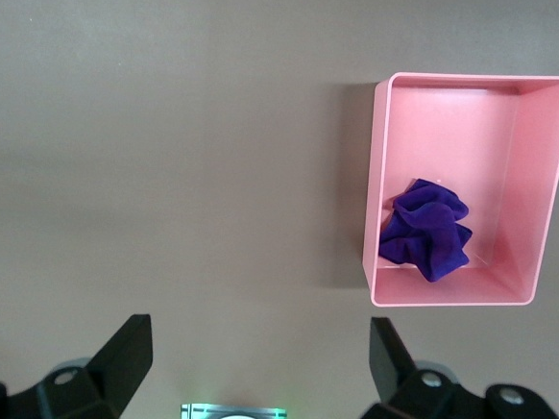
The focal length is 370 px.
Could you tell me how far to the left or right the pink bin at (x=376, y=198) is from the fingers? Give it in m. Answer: right by 0.134 metres
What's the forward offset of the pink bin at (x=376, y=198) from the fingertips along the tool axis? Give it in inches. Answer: 13.7 inches
